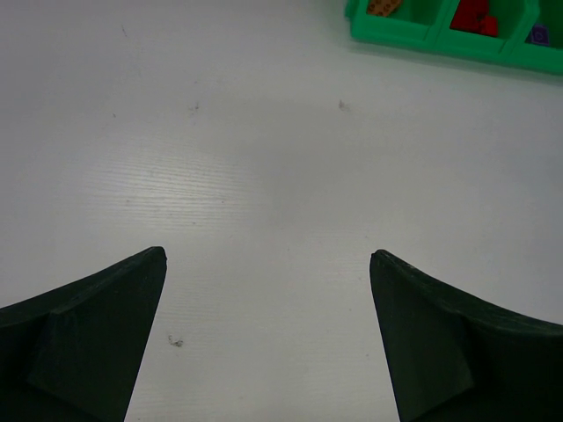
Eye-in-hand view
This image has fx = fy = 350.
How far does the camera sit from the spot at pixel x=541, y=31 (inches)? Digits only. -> 21.0
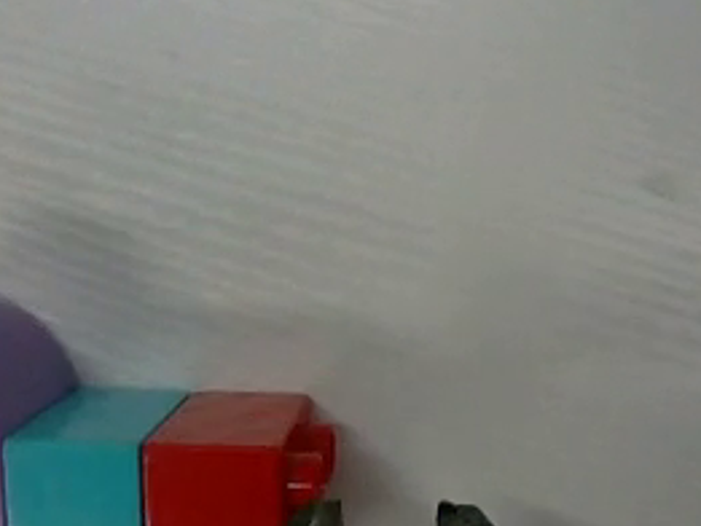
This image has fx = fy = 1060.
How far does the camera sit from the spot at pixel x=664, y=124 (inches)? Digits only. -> 6.3
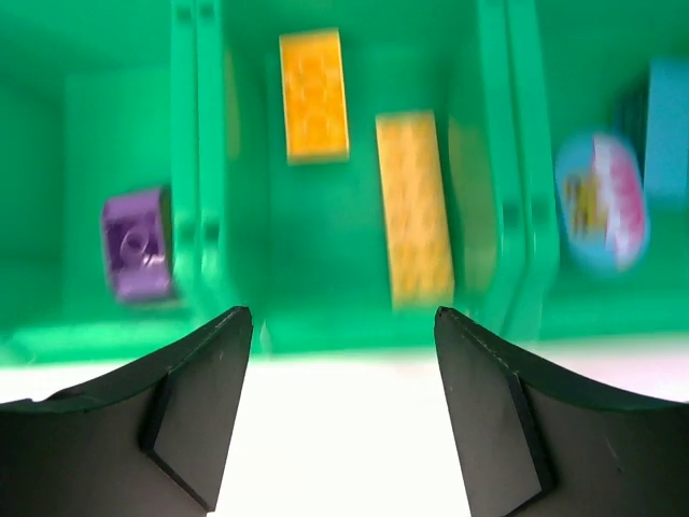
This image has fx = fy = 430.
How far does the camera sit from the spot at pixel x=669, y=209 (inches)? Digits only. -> 8.6
